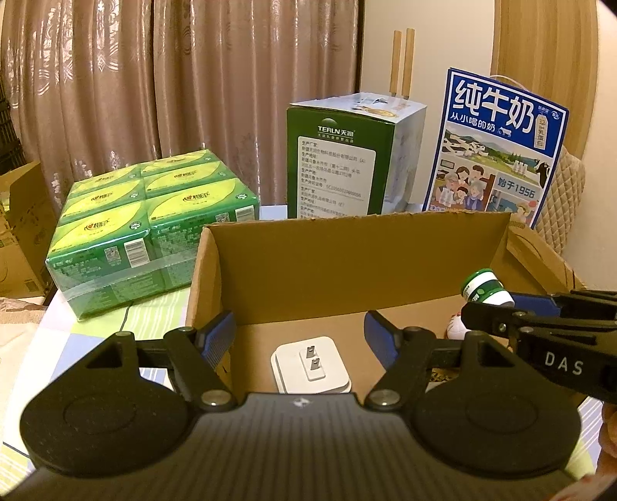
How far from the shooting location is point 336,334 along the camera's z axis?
0.966ft

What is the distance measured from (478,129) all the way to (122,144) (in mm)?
1387

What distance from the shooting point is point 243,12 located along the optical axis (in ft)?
2.884

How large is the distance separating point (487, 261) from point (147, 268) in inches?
16.24

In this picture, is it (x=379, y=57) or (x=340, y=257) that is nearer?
(x=340, y=257)

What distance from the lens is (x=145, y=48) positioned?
860mm

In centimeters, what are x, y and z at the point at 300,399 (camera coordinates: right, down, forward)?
(0.0, 3.6, 6.0)

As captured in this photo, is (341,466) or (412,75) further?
(412,75)

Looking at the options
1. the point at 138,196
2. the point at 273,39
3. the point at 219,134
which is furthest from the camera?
the point at 219,134

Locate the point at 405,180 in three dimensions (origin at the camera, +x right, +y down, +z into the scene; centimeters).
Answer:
(15.9, -10.0, 41.1)

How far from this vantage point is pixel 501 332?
133 millimetres

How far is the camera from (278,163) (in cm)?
128.6

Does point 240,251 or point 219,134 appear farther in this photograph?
point 219,134

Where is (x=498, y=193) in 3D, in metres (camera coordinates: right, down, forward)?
(0.349, -0.093, 0.418)

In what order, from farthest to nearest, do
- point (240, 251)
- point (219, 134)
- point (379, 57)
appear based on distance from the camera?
point (219, 134) → point (379, 57) → point (240, 251)

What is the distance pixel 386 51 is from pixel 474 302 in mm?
980

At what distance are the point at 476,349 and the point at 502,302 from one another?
106 millimetres

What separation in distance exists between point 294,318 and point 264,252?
100mm

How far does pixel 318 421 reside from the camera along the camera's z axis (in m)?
0.053

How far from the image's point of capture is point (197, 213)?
0.302 metres

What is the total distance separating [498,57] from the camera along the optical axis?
14.60 inches

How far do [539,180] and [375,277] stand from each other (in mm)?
372

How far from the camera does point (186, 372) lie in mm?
70
